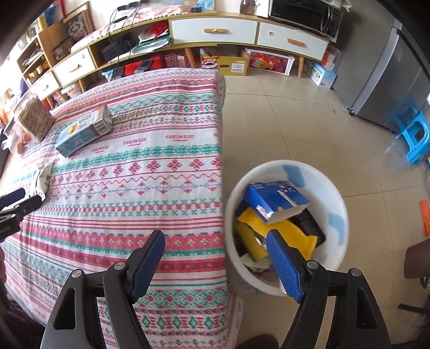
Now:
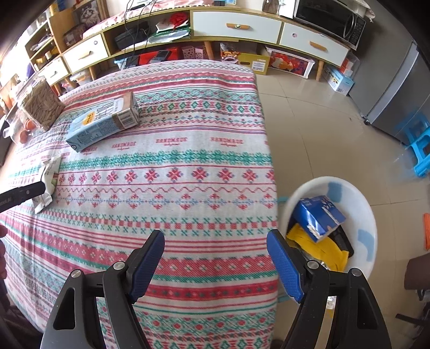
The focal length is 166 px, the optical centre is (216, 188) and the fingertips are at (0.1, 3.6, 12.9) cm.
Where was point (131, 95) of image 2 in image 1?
[105, 107]
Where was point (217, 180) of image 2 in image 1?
[166, 169]
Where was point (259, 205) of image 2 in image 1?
[203, 188]
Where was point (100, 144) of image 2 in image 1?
[83, 149]
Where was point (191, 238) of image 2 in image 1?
[143, 218]
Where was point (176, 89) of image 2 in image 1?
[143, 98]
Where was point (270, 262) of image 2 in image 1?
[213, 240]
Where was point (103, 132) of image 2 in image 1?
[84, 139]
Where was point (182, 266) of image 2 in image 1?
[136, 241]
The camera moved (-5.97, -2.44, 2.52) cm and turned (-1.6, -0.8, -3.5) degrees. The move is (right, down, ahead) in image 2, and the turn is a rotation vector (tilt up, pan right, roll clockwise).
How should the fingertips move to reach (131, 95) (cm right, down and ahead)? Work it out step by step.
In image 1: (105, 107)
Lens distortion: too large to triangulate
Depth by eye ~ 18.7 cm
Right of the camera ~ -12.0 cm
Down from the camera ~ -13.3 cm
Offset = (right, down, depth) - fingertips = (-12.0, -13.3, 18.7) - (0.1, 3.6, 12.9) = (-12.1, -16.9, 5.8) cm
Between the fingers? no
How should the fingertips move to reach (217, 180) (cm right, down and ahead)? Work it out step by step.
In image 1: (166, 169)
Lens distortion: small
Corrected for the turn = (166, 169) rotated by (1.6, 0.8, 3.5) degrees = (170, 161)
Disparity in x = 170 - 217 = -47 px
Pixels from centre = 170 - 216 = -46 px
Depth = (focal length * move right - pixels from centre * move ahead) / disparity = (166 * (-5.97) - (-46) * 2.52) / (-47) = (-991.02 - (-115.92)) / (-47) = -875.1 / (-47) = 18.6 cm
Right of the camera = (x - centre x) * depth / focal length = (217 - 216) * 18.6 / 166 = 0.1 cm
Down from the camera = (y - centre y) * depth / focal length = (180 - 188) * 18.6 / 166 = -0.9 cm
Offset = (right, down, depth) - fingertips = (0.1, -0.9, 18.6) - (0.1, 3.6, 12.9) = (0.0, -4.5, 5.7) cm
Between the fingers? no
